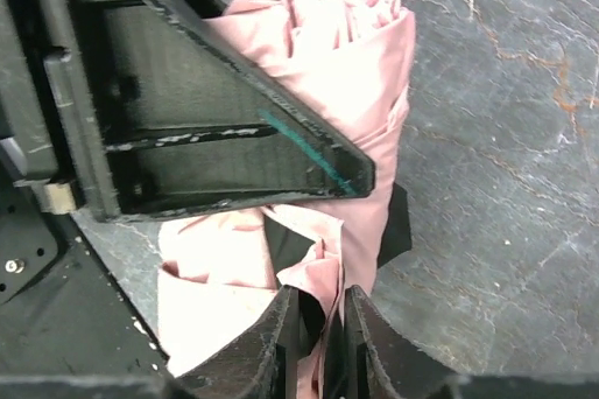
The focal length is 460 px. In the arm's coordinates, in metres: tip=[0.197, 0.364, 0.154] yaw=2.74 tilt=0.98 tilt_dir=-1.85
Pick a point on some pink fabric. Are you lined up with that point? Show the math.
Pink fabric: pixel (338, 48)
Spot straight below the gripper: (321, 295)
Offset right in the picture ≈ 0.009 m
Offset up in the picture ≈ 0.073 m
Picture right, in the arm's axes = (cos(yaw), sin(yaw)) = (cos(2.74), sin(2.74)) = (-0.920, 0.391)
Picture up, in the arm's axes = (-sin(yaw), cos(yaw)) = (-0.391, -0.920)
Move = offset right * picture right + offset up * picture up = 0.009 * (-0.920, 0.391) + 0.073 * (-0.391, -0.920) = (-0.037, -0.064) m
Target = tip + move = (0.197, 0.364) + (-0.037, -0.064) = (0.160, 0.300) m
Distance to move = sqrt((-0.037)^2 + (-0.064)^2) = 0.074 m
Lined up (within 0.02 m)? 0.074 >= 0.02, so no
